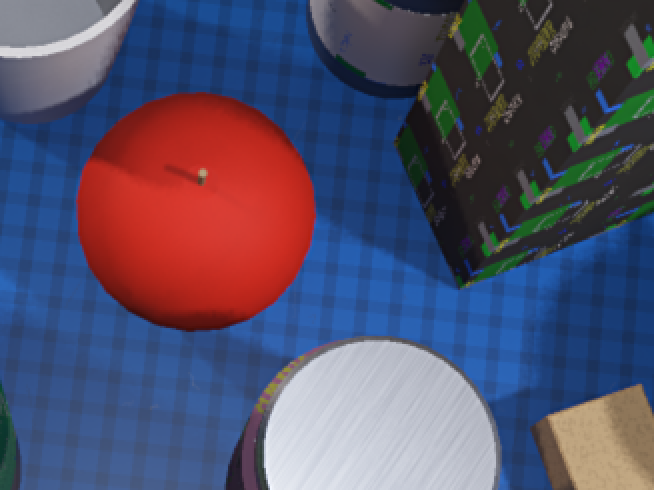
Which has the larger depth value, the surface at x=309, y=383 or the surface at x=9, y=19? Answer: surface at x=9, y=19
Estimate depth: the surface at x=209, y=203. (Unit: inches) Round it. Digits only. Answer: 24
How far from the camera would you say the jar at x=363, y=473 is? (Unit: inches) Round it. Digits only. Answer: 22
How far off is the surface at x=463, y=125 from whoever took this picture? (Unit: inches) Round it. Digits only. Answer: 24
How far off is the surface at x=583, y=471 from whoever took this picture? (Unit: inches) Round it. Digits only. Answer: 25
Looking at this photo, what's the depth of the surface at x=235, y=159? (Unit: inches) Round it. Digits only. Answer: 24
